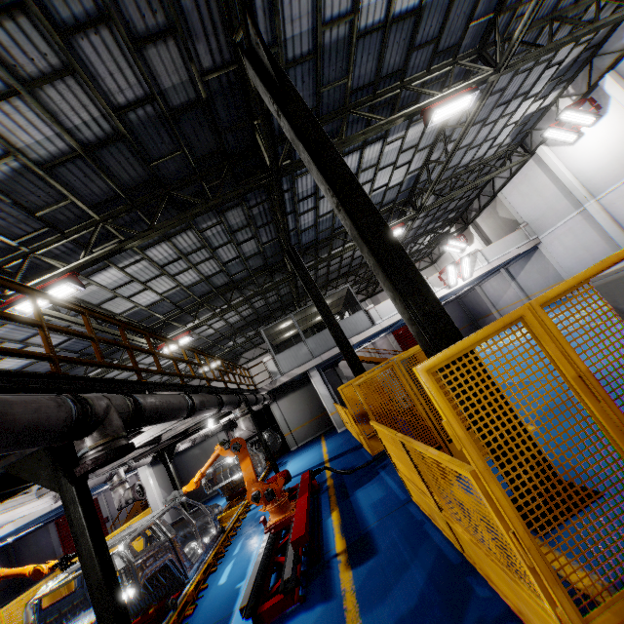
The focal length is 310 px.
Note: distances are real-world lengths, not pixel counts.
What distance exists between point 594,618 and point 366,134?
32.3 ft

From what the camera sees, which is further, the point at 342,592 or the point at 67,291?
the point at 67,291

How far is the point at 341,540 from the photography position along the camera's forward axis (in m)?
5.52

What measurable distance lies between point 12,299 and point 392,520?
390 inches

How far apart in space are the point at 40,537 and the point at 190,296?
28.8 m

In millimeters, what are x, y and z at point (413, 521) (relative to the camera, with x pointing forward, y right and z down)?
(4891, 1597, 3278)

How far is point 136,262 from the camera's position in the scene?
10.6m

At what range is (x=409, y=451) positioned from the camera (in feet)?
12.6

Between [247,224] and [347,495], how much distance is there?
9560mm

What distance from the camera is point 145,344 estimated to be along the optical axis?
14227mm

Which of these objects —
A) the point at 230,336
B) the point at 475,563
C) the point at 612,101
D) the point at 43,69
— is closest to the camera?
the point at 475,563

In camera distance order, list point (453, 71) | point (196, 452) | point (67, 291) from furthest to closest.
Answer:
point (196, 452) > point (453, 71) > point (67, 291)

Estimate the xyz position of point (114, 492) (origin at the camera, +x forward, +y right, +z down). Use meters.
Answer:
(10.12, -6.41, 5.87)

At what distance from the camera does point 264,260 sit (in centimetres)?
1537

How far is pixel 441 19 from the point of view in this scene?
814cm

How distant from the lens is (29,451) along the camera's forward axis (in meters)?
3.79

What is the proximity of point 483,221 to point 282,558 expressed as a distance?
25142mm

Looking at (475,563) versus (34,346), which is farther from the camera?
(34,346)

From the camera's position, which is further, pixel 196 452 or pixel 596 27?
pixel 196 452

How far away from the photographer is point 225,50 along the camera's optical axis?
6301 millimetres

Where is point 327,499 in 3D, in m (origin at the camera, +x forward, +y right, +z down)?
(7.93, 0.38, 4.77)

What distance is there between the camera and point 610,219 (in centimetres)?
1550

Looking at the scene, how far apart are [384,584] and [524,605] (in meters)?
1.93
